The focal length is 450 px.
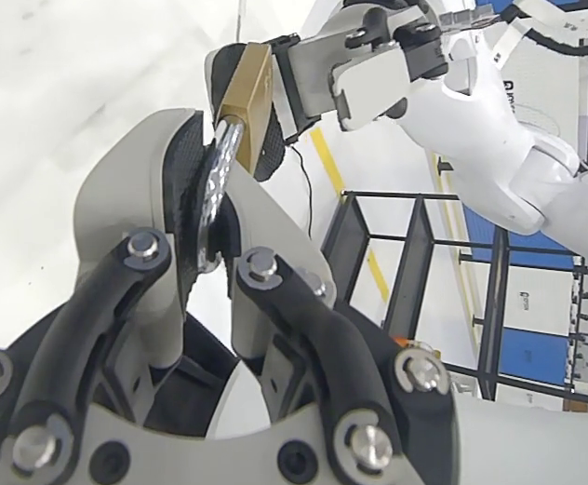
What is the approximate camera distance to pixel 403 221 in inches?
131.43

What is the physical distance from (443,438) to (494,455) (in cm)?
43.1

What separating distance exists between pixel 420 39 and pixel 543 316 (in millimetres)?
4864

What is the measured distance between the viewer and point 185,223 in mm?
110

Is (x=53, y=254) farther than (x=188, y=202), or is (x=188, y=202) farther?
(x=53, y=254)

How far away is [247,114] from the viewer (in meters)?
0.130

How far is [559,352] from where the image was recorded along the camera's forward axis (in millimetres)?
4497

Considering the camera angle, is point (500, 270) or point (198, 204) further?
point (500, 270)

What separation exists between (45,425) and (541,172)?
52.9 cm

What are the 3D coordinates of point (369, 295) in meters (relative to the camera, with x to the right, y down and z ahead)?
(0.458, 0.315, 2.969)

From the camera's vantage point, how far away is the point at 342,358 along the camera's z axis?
8.2cm

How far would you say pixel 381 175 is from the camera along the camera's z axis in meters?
3.081

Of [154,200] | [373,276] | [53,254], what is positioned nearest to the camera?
[154,200]

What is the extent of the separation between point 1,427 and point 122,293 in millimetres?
29

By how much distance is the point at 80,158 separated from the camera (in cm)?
28.8

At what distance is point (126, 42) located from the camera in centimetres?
30.8

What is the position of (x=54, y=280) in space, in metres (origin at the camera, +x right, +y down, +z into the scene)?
(-0.160, 0.028, 0.288)
